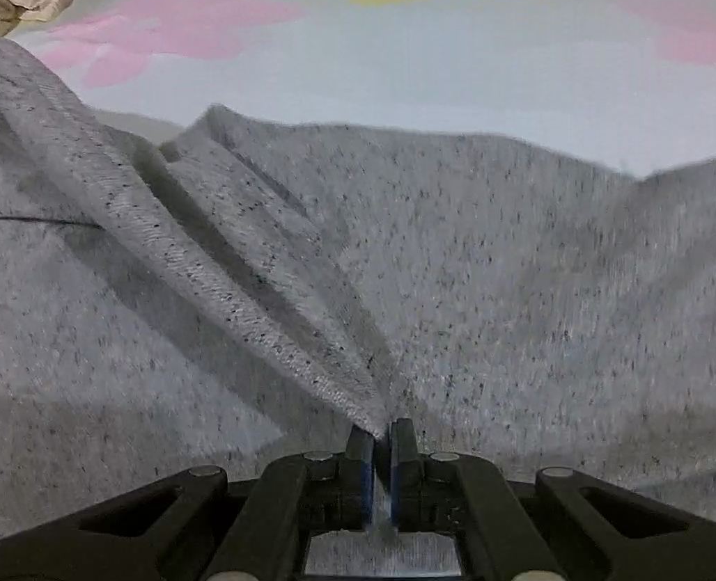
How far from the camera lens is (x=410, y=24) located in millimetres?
370

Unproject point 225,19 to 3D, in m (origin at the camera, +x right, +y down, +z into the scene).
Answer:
(-0.116, -0.232, 0.392)

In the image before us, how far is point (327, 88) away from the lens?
31.2 centimetres

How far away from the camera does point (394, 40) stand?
1.157 ft

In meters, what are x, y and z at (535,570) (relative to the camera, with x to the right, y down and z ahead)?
(0.023, 0.037, 0.059)

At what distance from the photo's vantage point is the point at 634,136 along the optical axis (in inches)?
11.13

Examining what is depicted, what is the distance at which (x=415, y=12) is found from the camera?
38.3cm

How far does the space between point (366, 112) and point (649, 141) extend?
0.583 feet

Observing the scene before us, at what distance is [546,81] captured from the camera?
0.318m

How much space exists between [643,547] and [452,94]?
295 mm

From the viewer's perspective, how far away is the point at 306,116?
0.968ft

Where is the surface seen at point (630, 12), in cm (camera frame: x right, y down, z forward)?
(26.4, -28.3, 41.1)

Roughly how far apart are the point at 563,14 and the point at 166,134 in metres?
0.350

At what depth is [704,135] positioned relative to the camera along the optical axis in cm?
28.7

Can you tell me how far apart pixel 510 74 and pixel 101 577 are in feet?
1.158

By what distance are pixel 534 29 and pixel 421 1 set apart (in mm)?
101

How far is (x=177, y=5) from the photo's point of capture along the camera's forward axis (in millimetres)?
426
